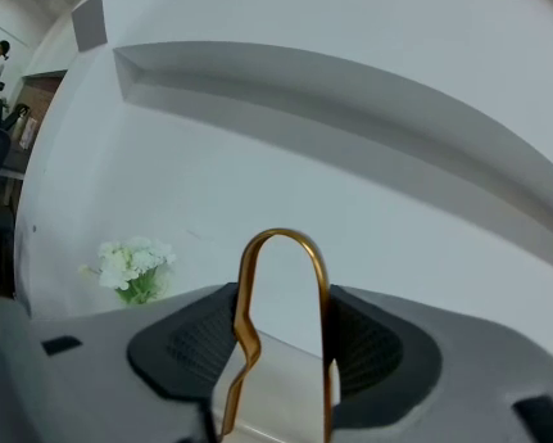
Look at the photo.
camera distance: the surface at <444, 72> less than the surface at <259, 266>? Yes.
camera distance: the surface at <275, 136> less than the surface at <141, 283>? No.
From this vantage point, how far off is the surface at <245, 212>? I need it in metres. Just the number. 0.464
